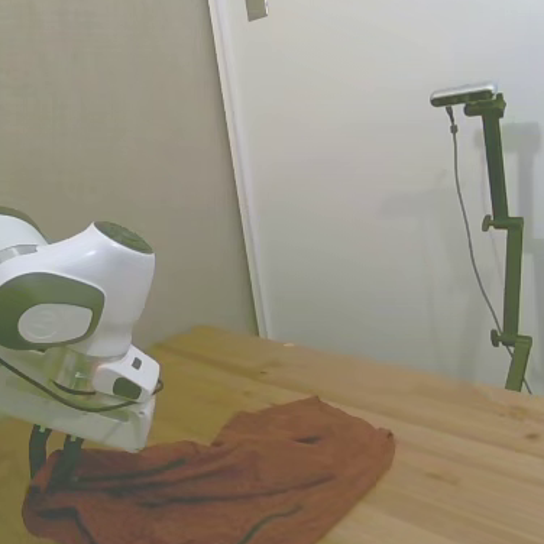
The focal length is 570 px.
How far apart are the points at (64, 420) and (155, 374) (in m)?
0.116
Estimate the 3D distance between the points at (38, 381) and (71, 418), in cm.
5.9
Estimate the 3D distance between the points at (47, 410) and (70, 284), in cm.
19.8
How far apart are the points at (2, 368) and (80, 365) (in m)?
0.100
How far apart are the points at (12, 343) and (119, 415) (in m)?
0.179
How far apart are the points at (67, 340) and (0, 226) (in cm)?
14.1
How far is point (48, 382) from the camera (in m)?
0.647
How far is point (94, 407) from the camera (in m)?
0.662
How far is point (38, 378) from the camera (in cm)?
64.5
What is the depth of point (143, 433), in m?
0.669
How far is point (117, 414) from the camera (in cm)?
66.6
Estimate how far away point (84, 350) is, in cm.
60.9
